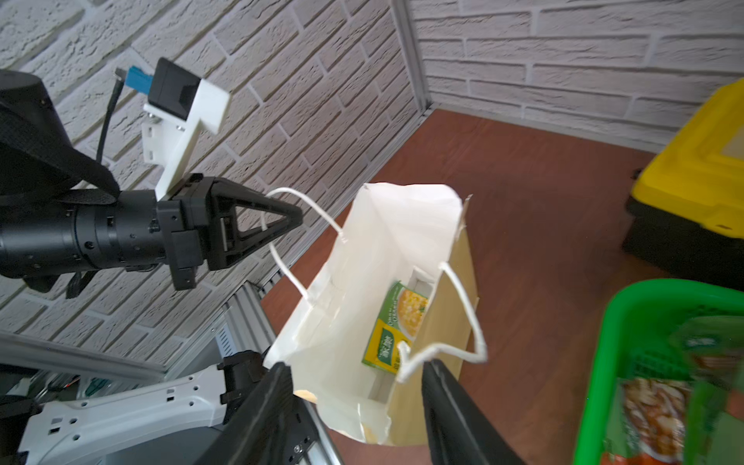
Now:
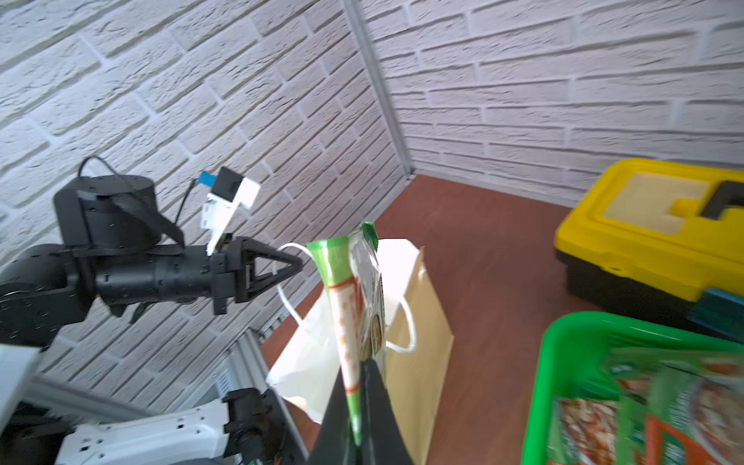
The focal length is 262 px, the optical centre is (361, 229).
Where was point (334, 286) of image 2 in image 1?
moved
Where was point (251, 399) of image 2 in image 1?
[250, 364]
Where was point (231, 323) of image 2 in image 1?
[226, 277]
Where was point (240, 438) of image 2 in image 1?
[238, 408]
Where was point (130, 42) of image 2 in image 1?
out of view
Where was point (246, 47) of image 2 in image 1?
out of view
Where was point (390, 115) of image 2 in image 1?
[406, 29]
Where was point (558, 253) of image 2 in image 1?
[631, 204]
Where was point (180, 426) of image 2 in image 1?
[170, 398]
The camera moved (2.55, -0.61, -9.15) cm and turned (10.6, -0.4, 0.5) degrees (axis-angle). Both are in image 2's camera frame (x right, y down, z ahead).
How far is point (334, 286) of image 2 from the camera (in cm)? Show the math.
Match in image 1: it moved, so can't triangulate
Depth ≈ 6.5 cm
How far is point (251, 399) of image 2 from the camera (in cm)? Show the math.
Match in image 1: (250, 364)
Lens distortion: small, but non-square pixels can throw off triangulation
Depth ≈ 47.1 cm
